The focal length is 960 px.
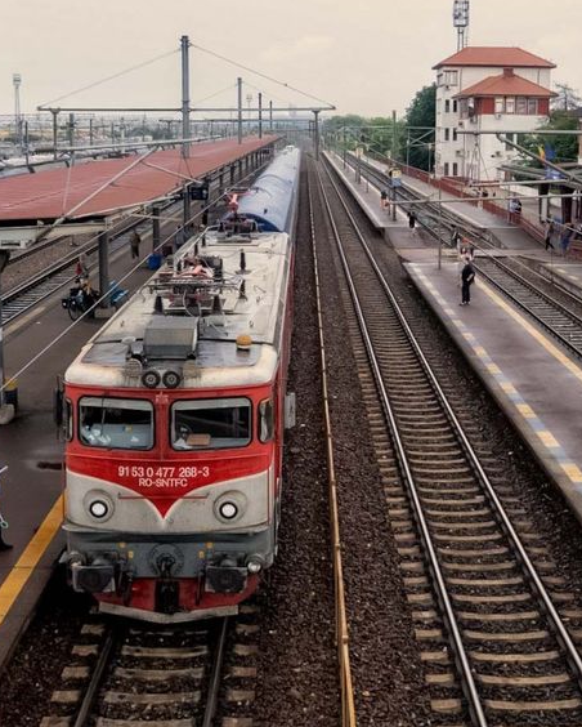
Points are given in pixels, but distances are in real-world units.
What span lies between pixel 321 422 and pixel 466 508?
3.69 m

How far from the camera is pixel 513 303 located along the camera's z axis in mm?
26406

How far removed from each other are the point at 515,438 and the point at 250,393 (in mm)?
7481

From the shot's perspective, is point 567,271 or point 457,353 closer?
point 457,353

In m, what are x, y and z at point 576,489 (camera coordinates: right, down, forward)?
(3.76, 1.66, 12.75)

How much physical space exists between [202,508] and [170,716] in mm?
1825

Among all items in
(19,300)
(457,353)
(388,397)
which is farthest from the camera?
(19,300)

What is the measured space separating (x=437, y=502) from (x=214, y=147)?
179 feet

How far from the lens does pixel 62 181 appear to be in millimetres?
25992

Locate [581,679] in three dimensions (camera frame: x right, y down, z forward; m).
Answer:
(2.62, 2.85, 8.73)

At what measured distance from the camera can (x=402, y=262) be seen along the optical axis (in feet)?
112

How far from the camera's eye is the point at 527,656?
9.26m

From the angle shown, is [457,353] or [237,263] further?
[457,353]

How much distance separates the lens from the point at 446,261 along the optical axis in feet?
111

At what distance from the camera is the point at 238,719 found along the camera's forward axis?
26.9 feet

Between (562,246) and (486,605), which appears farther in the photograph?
(562,246)

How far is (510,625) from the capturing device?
391 inches

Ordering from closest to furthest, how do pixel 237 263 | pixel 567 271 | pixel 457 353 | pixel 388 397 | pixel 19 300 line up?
1. pixel 237 263
2. pixel 388 397
3. pixel 457 353
4. pixel 19 300
5. pixel 567 271

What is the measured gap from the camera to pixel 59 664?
8.98 meters

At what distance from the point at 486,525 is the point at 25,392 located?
868 centimetres

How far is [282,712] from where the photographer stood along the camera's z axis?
27.2 feet

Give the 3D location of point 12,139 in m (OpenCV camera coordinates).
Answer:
(-20.62, -16.53, 70.67)

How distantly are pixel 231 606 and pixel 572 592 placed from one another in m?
3.91
